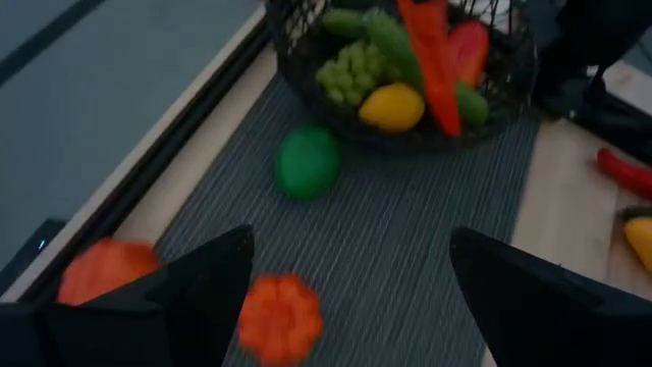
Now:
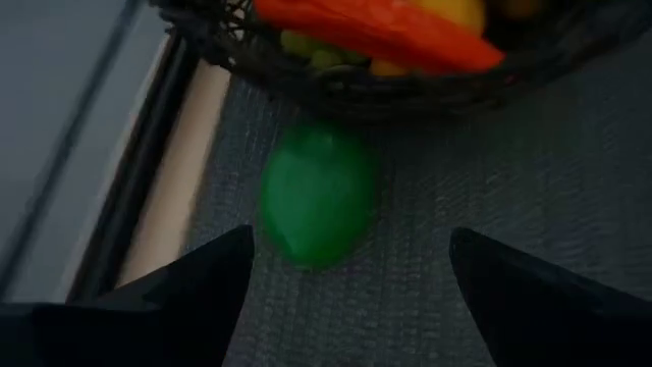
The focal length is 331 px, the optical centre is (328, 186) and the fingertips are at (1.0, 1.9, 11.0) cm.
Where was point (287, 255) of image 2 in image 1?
[283, 184]
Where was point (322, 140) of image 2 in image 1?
[321, 136]
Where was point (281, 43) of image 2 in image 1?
[316, 79]
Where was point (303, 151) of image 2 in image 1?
[310, 138]
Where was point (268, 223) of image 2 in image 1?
[278, 166]
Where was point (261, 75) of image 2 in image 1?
[304, 94]
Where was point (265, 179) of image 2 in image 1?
[284, 143]
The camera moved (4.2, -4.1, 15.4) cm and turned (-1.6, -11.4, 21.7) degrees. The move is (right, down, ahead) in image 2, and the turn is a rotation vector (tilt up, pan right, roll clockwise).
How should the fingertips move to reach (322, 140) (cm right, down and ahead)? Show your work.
Same point in image 1: (321, 136)
Lens distortion: small
Corrected for the turn = (321, 136) rotated by (1.6, 11.4, -21.7) degrees = (366, 120)
Disparity in x = 366 - 322 = 44 px
Pixels from centre = 366 - 328 = 38 px
Depth = (focal length × move right - pixels from centre × move ahead) / disparity = (331 × 4.2 - 38 × 15.4) / 44 = (1390.2 - 585.2) / 44 = 805 / 44 = 18.3 cm
Right of the camera = (x - centre x) × depth / focal length = (322 - 328) × 18.3 / 331 = -0.3 cm
Down from the camera = (y - centre y) × depth / focal length = (140 - 186) × 18.3 / 331 = -2.5 cm
Offset = (right, down, depth) - fingertips = (-0.3, -2.5, 18.3) - (1.0, 1.9, 11.0) = (-1.3, -4.4, 7.3) cm
Would the fingertips close on that exact spot? no
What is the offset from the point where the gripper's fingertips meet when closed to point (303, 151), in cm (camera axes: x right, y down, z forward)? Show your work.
Same point in image 1: (310, 138)
Lens distortion: small
Corrected for the turn = (310, 138) rotated by (1.6, 11.4, -21.7) degrees = (356, 126)
Disparity in x = 356 - 303 = 53 px
Pixels from centre = 356 - 328 = 28 px
Depth = (focal length × move right - pixels from centre × move ahead) / disparity = (331 × 4.2 - 28 × 15.4) / 53 = (1390.2 - 431.2) / 53 = 959 / 53 = 18.1 cm
Right of the camera = (x - centre x) × depth / focal length = (303 - 328) × 18.1 / 331 = -1.4 cm
Down from the camera = (y - centre y) × depth / focal length = (151 - 186) × 18.1 / 331 = -1.9 cm
Offset = (right, down, depth) - fingertips = (-1.4, -1.9, 18.1) - (1.0, 1.9, 11.0) = (-2.4, -3.8, 7.1) cm
Would the fingertips close on that exact spot? no
